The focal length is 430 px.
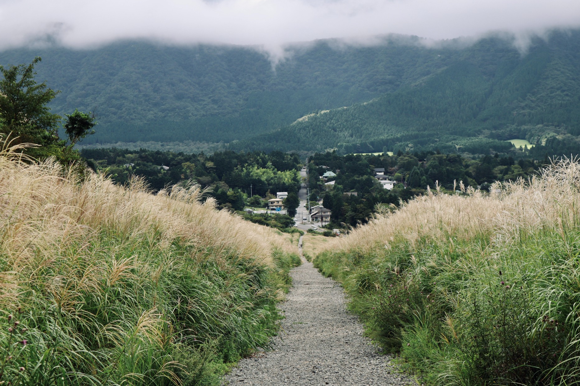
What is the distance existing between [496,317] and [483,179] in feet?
200

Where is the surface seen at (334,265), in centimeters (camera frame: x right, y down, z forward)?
(188, 307, 1823)

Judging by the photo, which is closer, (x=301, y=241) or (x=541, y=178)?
(x=541, y=178)

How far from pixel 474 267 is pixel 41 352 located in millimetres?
4463

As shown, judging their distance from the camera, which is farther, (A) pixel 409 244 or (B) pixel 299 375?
(A) pixel 409 244

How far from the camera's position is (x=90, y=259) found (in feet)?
15.0

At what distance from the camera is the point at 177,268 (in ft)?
19.7

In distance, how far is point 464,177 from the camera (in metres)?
60.2

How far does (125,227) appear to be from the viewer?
610cm

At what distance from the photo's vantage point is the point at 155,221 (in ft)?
22.7

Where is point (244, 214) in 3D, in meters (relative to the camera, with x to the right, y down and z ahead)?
(-5.07, 2.39, 47.97)

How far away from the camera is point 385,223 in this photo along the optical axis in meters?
11.3

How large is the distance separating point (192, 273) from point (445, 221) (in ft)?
15.3

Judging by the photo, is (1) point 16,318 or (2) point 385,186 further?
(2) point 385,186

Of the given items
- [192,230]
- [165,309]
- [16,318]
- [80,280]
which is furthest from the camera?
[192,230]

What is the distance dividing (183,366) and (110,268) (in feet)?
4.21

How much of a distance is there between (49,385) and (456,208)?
7.11 m

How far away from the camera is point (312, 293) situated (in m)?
12.8

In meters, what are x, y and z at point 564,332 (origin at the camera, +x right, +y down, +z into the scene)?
(2.21, 1.12, 3.45)

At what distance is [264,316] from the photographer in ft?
25.5

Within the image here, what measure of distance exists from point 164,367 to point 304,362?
2565 millimetres

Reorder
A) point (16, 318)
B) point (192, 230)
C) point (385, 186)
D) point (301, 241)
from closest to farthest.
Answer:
1. point (16, 318)
2. point (192, 230)
3. point (301, 241)
4. point (385, 186)

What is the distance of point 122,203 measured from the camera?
6.62 metres
